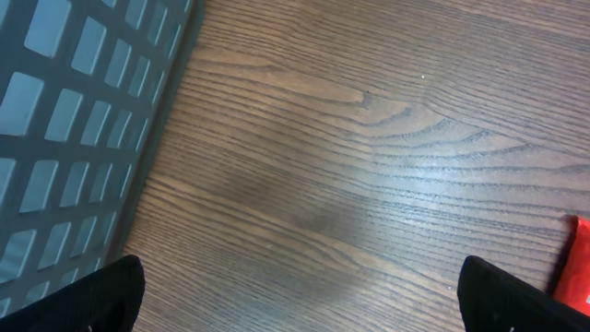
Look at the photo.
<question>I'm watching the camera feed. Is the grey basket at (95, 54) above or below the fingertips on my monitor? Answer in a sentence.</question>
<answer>The grey basket at (95, 54) appears above the fingertips in the image.</answer>
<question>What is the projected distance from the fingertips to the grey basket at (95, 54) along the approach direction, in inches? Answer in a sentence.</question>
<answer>Along the gripper's pointing direction, the grey basket at (95, 54) lies ahead of the fingertips by 3.6 in.</answer>
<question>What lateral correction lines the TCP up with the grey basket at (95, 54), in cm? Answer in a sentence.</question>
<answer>The horizontal offset in the image from the tool tip to the grey basket at (95, 54) is 10.3 cm to the left.</answer>
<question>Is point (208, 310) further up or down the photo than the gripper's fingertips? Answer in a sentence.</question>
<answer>In the photo, point (208, 310) appears further down.</answer>
